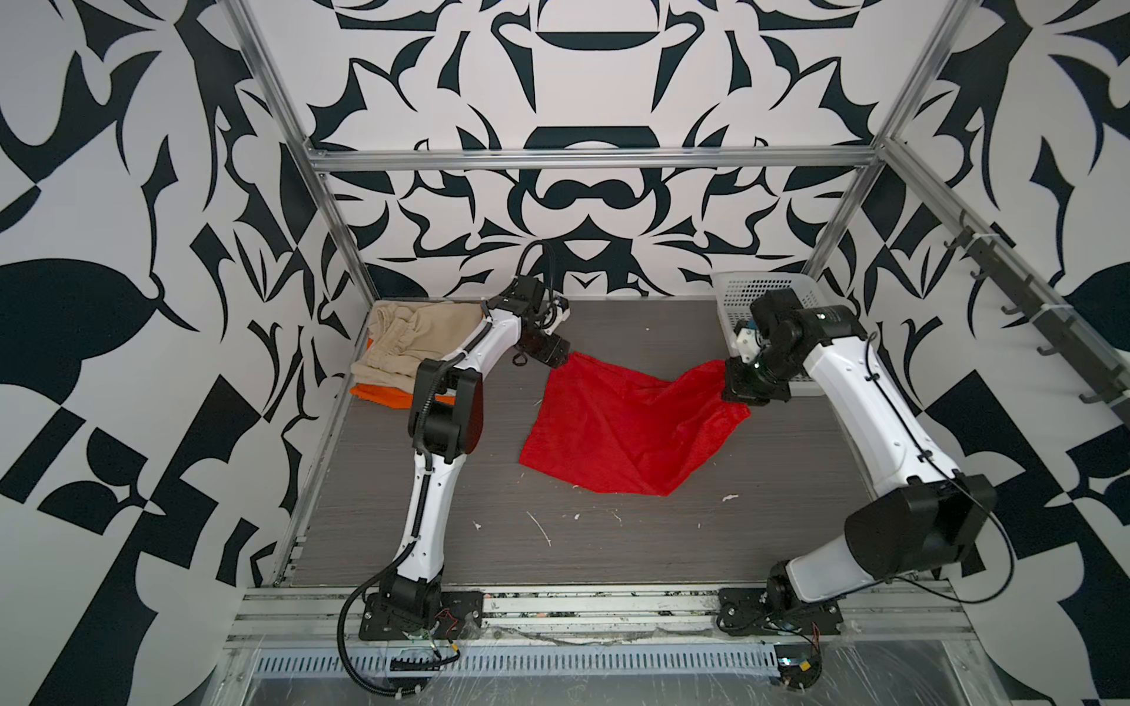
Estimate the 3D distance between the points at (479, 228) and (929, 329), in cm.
97.8
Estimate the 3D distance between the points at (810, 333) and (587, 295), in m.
0.782
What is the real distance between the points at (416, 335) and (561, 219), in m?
0.452
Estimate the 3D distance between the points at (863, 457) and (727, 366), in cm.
25.3
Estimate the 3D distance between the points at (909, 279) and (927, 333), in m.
0.118
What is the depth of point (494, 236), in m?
1.135
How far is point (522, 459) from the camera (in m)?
0.930
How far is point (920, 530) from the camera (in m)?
0.426
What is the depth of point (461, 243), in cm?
115.1
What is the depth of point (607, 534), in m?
0.846
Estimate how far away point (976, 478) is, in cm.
43.3
